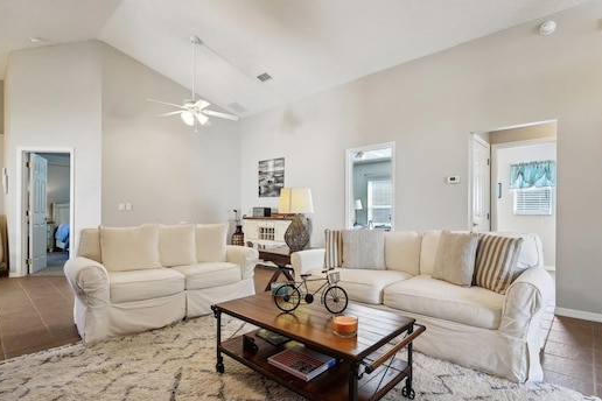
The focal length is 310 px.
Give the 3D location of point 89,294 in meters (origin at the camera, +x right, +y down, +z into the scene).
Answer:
(-1.62, 0.73, 2.52)

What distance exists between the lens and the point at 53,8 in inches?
170

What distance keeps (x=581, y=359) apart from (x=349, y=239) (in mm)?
1993

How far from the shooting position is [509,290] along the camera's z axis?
1885 mm

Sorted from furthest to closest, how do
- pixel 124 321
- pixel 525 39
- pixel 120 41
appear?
pixel 120 41 → pixel 525 39 → pixel 124 321

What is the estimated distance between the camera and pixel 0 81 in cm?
598

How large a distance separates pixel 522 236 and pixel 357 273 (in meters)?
1.39

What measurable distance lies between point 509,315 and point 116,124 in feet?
19.3

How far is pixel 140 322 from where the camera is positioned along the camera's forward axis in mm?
2738

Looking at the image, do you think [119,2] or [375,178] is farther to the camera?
[375,178]

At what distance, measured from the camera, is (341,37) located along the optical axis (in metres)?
3.96

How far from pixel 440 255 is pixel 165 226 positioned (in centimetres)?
285

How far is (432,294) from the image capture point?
7.27 feet

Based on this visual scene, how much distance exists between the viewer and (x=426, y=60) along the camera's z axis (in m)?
4.09

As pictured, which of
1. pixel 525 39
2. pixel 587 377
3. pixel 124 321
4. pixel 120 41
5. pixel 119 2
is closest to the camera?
pixel 587 377

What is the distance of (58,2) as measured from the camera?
421cm

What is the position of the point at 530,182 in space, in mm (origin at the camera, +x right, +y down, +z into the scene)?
(4363, -338, 5697)

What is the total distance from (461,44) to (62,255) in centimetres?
882

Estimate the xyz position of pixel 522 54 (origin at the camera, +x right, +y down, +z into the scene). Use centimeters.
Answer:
(243, -160, 334)

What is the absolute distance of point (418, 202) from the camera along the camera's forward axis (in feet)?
13.6

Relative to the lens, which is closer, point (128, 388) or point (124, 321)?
point (128, 388)

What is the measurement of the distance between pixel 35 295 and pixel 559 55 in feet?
21.7

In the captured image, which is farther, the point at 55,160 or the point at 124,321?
the point at 55,160
